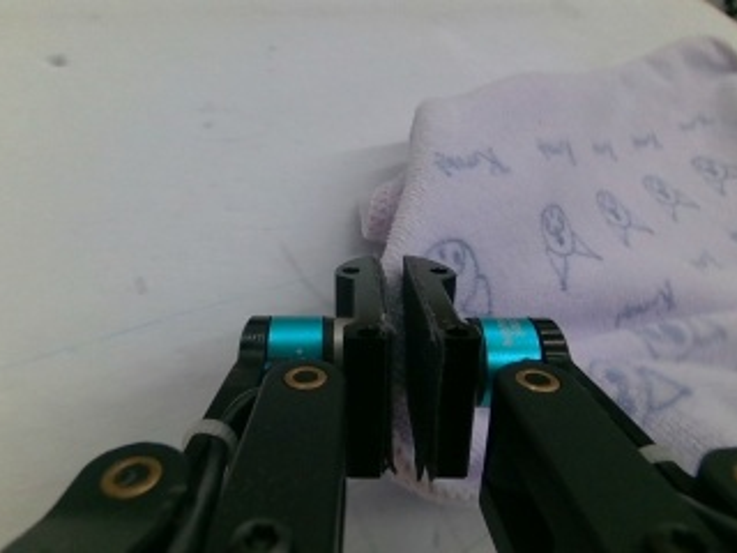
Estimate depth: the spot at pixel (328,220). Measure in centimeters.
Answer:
The camera is 16.7 centimeters from the spot at pixel (328,220).
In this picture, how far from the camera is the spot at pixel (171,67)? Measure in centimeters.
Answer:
18.8 centimeters from the camera.
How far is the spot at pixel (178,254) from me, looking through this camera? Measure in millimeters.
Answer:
It's roughly 141 millimeters from the lens.
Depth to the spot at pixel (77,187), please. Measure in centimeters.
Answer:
14.3 centimeters, roughly.
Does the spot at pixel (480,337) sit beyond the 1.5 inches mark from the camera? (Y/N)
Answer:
Y
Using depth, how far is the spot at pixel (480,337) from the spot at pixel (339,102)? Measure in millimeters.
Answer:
I'd say 154 millimeters.
